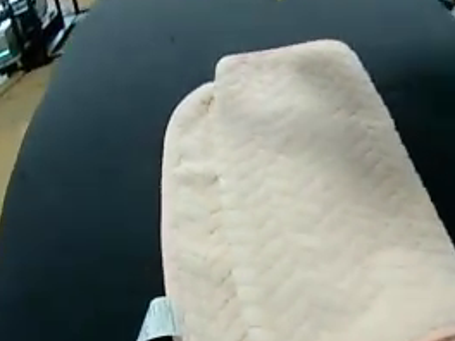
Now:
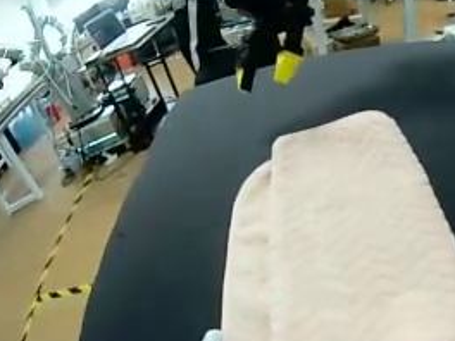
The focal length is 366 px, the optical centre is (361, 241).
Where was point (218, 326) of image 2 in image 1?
[162, 291]
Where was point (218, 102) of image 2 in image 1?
[136, 13]
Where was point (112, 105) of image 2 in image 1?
[9, 19]
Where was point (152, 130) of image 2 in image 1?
[47, 46]
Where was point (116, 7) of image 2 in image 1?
out of view
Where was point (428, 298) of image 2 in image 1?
[415, 261]
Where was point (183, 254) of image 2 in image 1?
[104, 196]
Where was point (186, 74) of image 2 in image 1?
out of view
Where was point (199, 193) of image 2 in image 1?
[118, 120]
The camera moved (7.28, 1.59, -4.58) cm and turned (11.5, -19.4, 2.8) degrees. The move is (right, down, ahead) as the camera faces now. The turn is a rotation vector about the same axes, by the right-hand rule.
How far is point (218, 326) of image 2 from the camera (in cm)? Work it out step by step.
Match in image 1: (162, 291)
Lens distortion: too large to triangulate
Estimated depth ~ 31.9 cm
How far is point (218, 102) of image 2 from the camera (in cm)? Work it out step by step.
Match in image 1: (136, 13)
Lens distortion: too large to triangulate
Estimated depth ~ 63.6 cm
